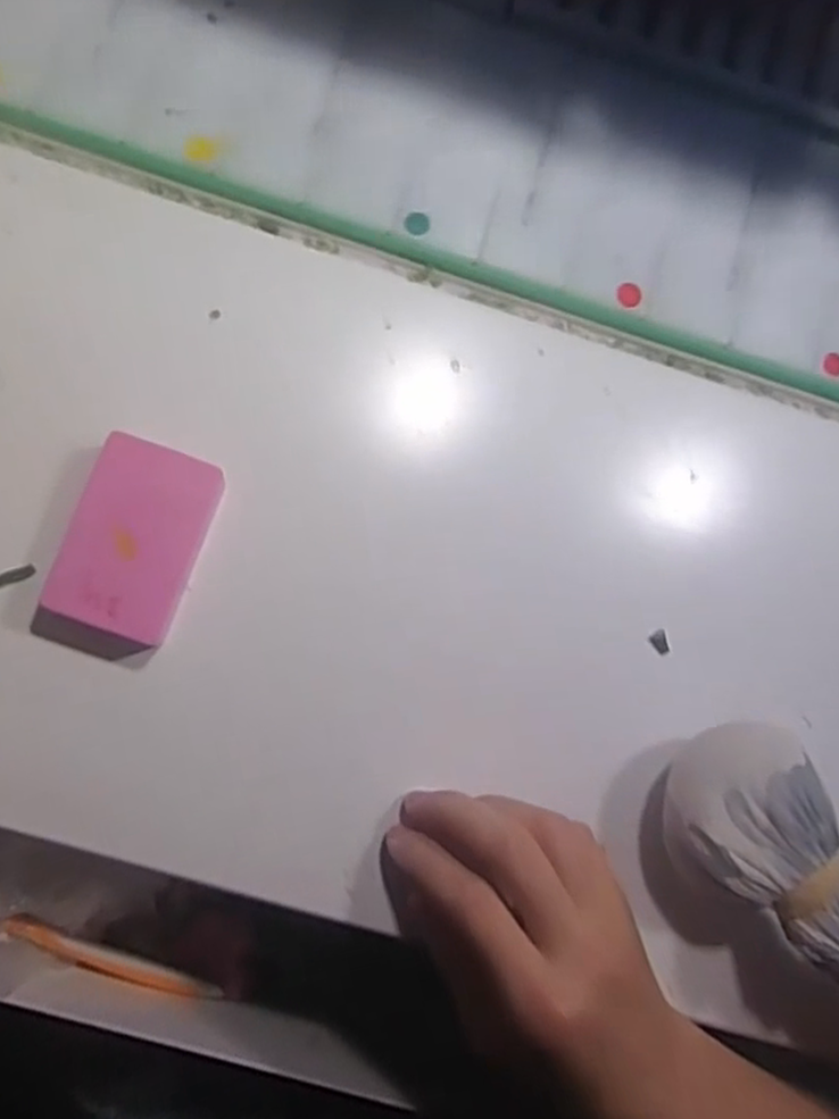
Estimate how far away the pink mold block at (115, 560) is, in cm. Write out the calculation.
Edge pixels: (172, 449), (89, 655)
Real span ≈ 8.4 cm
Span in the image = √((172 − 89)² + (655 − 449)²) = 222 px
Focal length ≈ 800 px
Distance from the camera = focal length × real span / span in the image = 800 × 8.4 / 222 = 30.3 cm
